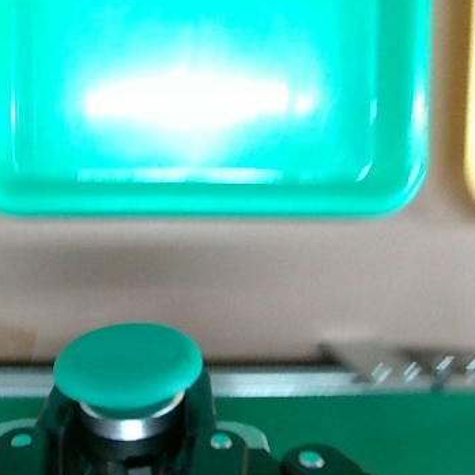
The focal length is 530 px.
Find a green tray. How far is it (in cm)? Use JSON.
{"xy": [185, 49], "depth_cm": 30.3}
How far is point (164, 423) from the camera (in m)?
0.123
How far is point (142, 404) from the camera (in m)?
0.121
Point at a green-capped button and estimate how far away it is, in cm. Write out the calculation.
Position in the image: (128, 366)
Edges: (55, 368), (202, 368)
Span in pixels = 202 - 55 = 147 px
Actual span: about 3.8 cm
Distance from the camera = focal length * actual span / span in pixels = 530 * 3.8 / 147 = 13.7 cm
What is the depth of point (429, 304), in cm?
31.4
